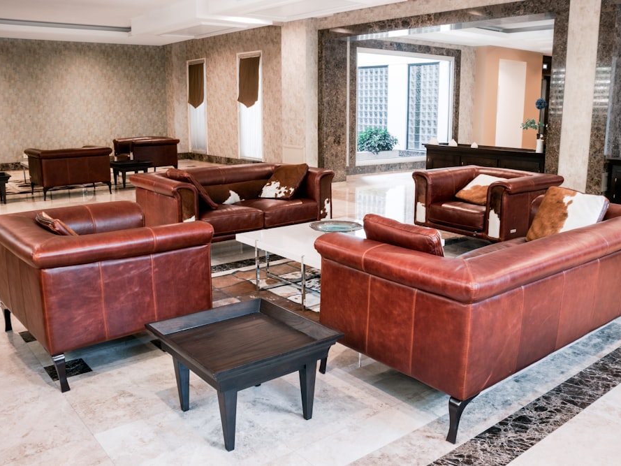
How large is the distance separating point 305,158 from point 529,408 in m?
8.07

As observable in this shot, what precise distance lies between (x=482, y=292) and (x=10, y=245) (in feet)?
7.83

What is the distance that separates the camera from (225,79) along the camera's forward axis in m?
12.9

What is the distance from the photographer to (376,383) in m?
2.96

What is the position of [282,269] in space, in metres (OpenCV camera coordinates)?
(-0.24, 0.31, 4.99)

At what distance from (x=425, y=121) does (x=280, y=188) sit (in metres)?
8.84

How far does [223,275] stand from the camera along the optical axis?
4840 mm

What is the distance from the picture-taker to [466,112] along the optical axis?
44.6 ft

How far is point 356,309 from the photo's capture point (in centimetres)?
288

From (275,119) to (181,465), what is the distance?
9815mm

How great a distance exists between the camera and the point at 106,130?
14.2 meters

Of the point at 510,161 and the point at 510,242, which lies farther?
the point at 510,161

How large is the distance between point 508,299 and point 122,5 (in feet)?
31.6

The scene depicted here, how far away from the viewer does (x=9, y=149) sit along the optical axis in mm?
12991

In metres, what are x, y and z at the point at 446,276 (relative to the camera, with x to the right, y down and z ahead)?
(0.55, 0.18, 2.33)

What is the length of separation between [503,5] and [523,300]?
6073 millimetres

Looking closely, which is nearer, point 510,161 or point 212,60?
point 510,161

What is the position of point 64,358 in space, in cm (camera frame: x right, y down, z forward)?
(-128, 65, 303)

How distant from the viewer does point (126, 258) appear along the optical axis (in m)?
3.05

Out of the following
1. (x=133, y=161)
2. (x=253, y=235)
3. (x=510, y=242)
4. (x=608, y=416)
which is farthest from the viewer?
(x=133, y=161)

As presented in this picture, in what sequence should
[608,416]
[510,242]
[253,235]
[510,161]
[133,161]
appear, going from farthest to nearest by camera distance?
[133,161]
[510,161]
[253,235]
[510,242]
[608,416]

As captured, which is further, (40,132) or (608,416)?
(40,132)

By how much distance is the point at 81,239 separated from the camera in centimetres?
292
